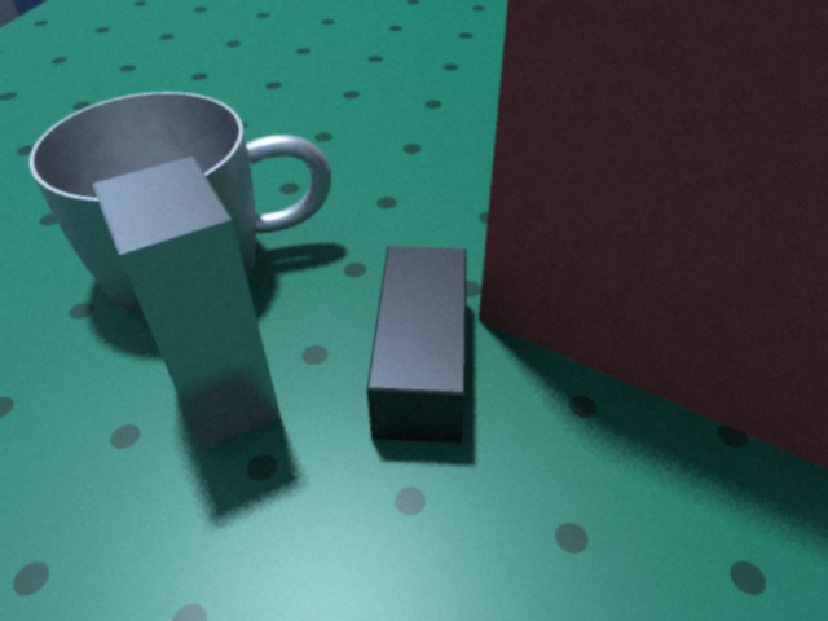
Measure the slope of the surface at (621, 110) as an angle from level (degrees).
90°
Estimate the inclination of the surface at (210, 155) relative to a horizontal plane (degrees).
86°
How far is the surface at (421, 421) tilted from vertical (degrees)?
0°
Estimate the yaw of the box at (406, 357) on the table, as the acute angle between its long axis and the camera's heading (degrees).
4°
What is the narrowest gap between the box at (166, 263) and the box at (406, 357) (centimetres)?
3.8 cm
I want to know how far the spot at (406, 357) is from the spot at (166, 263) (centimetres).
9.5 cm
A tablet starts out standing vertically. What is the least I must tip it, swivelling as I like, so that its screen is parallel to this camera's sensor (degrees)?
45°
